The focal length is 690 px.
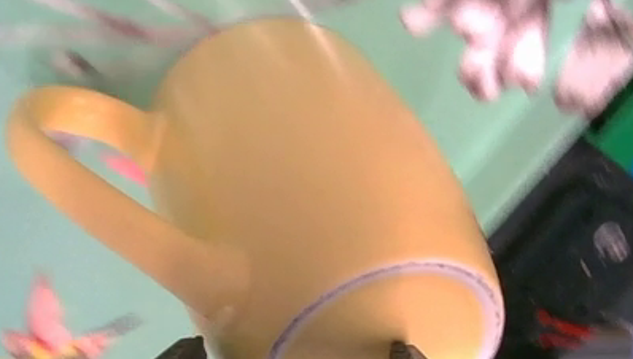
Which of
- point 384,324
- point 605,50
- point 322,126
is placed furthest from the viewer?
point 605,50

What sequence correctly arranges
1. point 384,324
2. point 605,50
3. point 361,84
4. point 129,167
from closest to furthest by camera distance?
point 384,324 → point 361,84 → point 129,167 → point 605,50

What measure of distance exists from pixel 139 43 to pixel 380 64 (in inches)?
2.96

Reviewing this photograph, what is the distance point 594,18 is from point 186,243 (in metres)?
0.17

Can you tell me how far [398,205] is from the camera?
0.14 m

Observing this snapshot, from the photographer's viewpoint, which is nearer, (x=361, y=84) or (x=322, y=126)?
(x=322, y=126)

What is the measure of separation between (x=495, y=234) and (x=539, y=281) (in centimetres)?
3.5

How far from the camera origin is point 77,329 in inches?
9.49

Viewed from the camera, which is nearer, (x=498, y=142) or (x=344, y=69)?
(x=344, y=69)

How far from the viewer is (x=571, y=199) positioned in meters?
0.28

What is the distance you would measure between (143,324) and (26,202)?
0.06m

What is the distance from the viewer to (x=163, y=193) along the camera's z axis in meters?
0.17

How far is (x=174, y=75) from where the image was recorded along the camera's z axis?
7.71 inches

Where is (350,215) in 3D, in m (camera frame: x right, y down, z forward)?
(0.007, 0.007, 0.137)

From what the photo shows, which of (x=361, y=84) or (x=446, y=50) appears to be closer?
(x=361, y=84)

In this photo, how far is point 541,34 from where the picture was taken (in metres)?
0.23

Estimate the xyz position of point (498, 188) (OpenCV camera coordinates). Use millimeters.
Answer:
(68, 4, 254)

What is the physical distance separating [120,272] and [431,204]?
0.13 meters

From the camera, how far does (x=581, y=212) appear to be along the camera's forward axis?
0.28 metres

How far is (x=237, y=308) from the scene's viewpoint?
0.14 metres

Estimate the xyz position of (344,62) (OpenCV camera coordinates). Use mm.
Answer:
(8, -31, 188)

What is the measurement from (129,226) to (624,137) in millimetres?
168

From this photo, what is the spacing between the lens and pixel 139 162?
0.621ft
